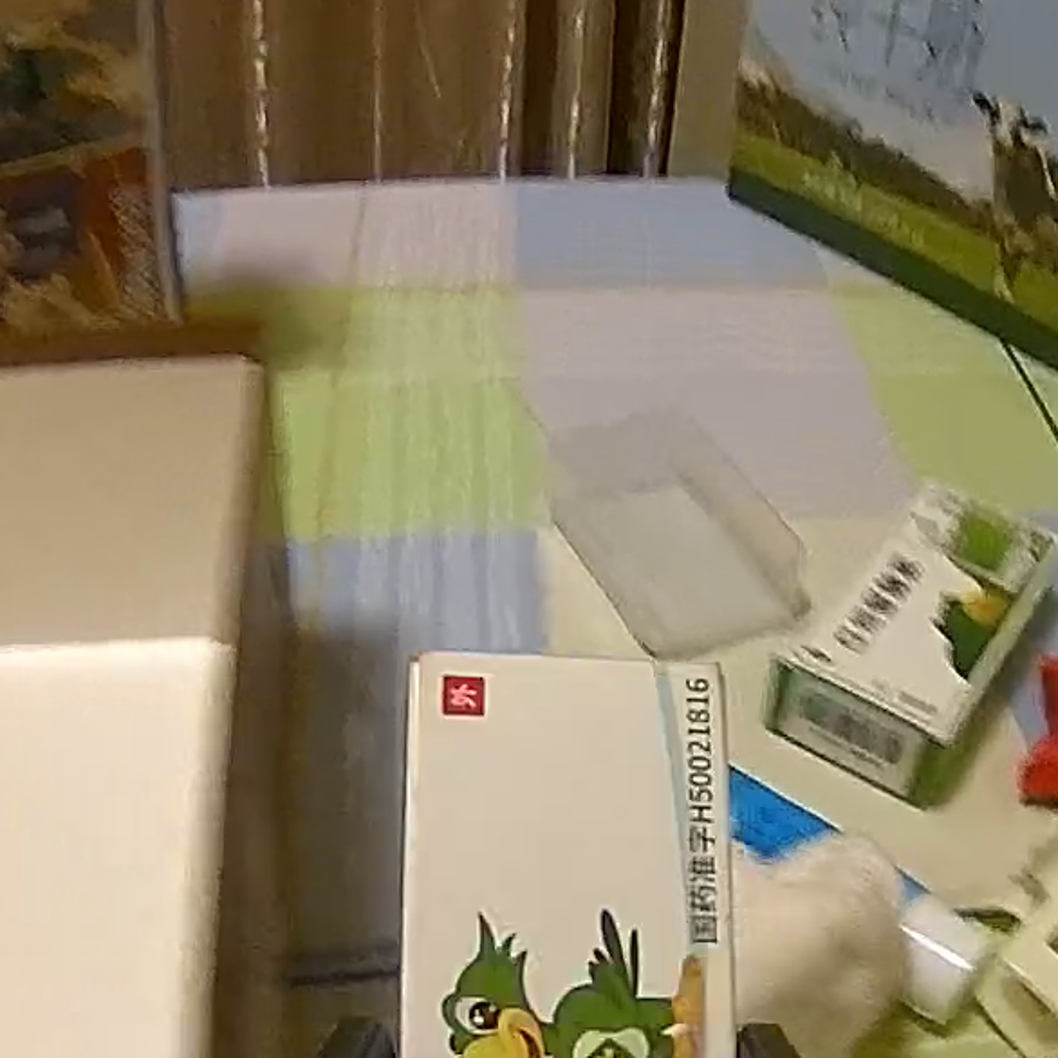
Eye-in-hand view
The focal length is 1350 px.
Can you tell me if the small carton located at 885,683 is narrow enough for a gripper that opens to 0.1 m? Reply YES or NO. -> YES.
answer left or right: which way must the small carton located at 885,683 move to be horizontally centred in the image? -> left
